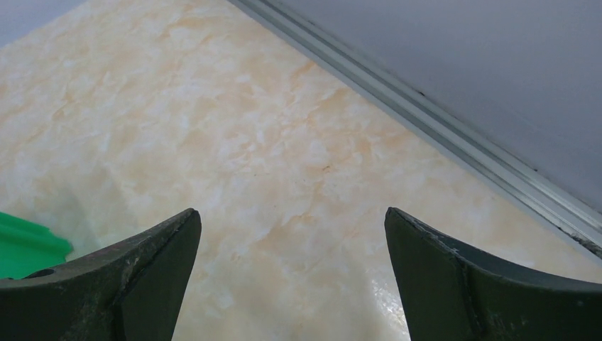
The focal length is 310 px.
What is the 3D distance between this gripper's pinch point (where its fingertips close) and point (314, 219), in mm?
98

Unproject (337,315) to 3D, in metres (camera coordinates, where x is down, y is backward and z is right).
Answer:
(0.099, -0.211, 0.025)

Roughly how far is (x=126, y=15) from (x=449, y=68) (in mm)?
407

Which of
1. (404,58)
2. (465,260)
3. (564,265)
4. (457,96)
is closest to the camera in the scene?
(465,260)

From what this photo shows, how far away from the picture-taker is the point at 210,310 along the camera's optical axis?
0.729ft

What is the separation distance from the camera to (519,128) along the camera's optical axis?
0.821 ft

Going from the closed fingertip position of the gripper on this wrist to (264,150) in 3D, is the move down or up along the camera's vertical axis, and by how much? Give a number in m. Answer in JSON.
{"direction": "up", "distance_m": 0.041}

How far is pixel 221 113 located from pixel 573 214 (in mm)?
305

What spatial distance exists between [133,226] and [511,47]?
33.4 centimetres

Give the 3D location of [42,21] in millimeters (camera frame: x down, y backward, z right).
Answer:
(-207, -417, -355)

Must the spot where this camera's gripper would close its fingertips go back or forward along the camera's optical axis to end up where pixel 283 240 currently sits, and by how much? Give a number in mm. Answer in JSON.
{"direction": "forward", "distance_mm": 90}

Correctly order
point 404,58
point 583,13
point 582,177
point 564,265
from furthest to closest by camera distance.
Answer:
1. point 404,58
2. point 582,177
3. point 564,265
4. point 583,13

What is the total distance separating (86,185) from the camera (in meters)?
0.28

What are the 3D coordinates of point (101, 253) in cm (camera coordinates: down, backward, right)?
(2.4, -9.1, -6.0)

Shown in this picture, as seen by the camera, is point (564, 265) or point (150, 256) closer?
point (150, 256)

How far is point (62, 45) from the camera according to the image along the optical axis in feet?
1.28

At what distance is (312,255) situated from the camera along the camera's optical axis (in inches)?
9.13

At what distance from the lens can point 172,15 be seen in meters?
0.39

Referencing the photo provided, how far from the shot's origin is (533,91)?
0.23m

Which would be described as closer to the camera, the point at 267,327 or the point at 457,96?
the point at 267,327

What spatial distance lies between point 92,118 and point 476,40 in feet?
1.23

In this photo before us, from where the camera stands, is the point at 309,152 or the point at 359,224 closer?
the point at 359,224

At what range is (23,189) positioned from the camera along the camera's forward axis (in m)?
0.29

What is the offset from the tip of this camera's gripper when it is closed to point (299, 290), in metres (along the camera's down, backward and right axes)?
(0.064, -0.072, 0.003)

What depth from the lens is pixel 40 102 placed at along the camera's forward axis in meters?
0.34

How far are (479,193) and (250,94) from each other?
227 millimetres

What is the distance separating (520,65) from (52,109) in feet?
1.50
